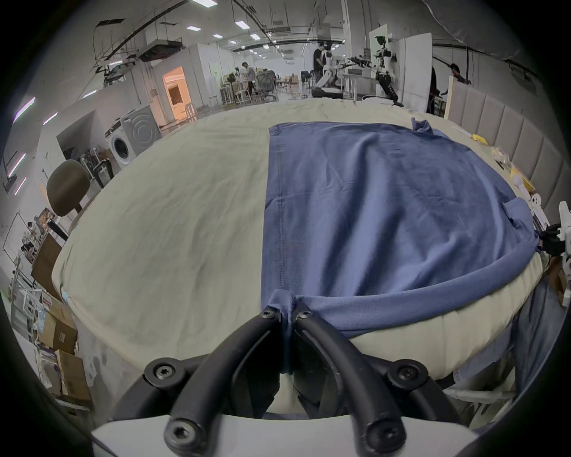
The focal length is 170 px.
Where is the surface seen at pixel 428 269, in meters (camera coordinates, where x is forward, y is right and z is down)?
(0.112, 0.125, 0.036)

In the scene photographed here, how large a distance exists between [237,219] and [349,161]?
0.598ft

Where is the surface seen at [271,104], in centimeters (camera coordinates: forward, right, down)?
(73.8, -7.3, -65.9)

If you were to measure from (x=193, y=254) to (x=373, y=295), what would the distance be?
0.17 metres

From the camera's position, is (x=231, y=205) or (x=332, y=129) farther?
(x=332, y=129)

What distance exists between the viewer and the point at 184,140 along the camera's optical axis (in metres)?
0.49

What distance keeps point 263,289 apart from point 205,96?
7.41m

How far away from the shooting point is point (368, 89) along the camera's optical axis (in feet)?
10.53

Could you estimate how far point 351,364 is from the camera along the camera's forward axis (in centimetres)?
4.9

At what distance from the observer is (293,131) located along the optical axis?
0.34m

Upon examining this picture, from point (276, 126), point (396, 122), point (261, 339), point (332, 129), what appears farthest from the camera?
point (396, 122)

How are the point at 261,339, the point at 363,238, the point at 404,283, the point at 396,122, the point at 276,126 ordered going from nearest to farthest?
the point at 261,339, the point at 404,283, the point at 363,238, the point at 276,126, the point at 396,122

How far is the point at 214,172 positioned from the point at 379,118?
22.26 inches

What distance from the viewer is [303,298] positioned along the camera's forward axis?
0.376ft

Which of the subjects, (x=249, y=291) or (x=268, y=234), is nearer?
(x=249, y=291)

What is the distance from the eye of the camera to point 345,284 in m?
0.12

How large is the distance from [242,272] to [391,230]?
14.6 cm

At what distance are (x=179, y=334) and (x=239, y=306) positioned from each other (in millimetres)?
61

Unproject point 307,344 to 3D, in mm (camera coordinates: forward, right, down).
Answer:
(72, 11, 58)

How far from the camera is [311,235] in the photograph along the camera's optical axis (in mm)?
159

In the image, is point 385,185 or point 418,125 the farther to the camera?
point 418,125

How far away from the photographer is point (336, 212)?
0.17m

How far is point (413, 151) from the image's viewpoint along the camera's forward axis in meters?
0.27
